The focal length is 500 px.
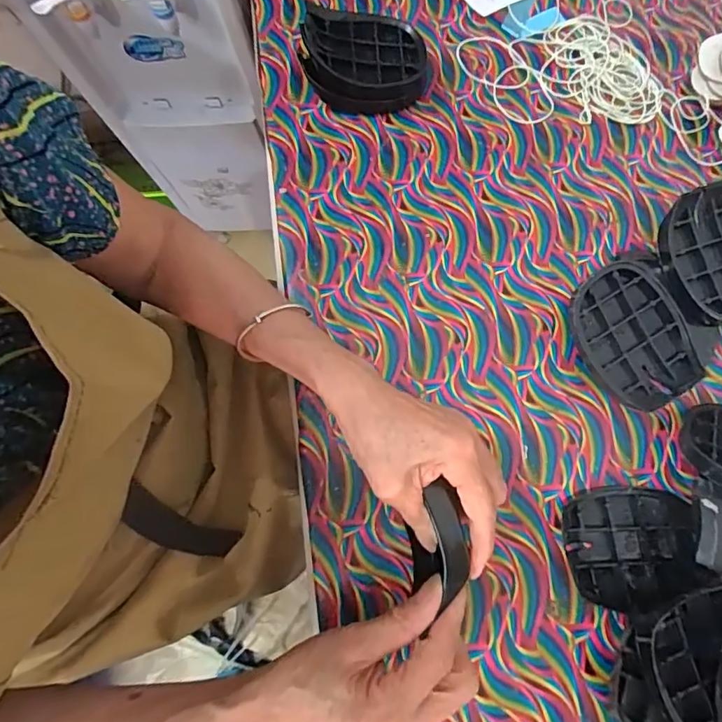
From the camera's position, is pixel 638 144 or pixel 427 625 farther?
pixel 638 144

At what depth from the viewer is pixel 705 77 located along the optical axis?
463 millimetres

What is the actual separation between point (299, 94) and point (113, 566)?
46.2 cm

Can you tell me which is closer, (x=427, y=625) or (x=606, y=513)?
(x=427, y=625)

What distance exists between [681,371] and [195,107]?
85.0cm

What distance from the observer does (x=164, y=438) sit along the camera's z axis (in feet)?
1.427

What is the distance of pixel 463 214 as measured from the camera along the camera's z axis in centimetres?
46.4

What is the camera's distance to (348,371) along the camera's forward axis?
0.339 meters

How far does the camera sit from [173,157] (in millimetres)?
947

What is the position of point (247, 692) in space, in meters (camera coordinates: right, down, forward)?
(-0.064, 0.196, 0.332)

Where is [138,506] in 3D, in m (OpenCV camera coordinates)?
(-0.165, 0.107, 0.419)

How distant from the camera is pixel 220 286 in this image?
0.387m

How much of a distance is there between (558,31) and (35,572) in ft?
2.151

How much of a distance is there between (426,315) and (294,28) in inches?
14.30

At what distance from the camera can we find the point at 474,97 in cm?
49.3

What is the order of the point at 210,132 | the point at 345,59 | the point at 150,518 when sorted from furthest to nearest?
the point at 210,132, the point at 345,59, the point at 150,518

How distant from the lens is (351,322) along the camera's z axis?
0.448m

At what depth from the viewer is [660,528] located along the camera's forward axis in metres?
0.380

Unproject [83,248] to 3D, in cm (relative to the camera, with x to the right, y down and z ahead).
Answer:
(-17.2, -7.5, 33.4)

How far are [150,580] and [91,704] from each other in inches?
4.05

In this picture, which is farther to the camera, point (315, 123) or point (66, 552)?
point (315, 123)

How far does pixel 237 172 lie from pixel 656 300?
33.09 inches

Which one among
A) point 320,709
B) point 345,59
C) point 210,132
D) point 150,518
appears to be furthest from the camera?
point 210,132
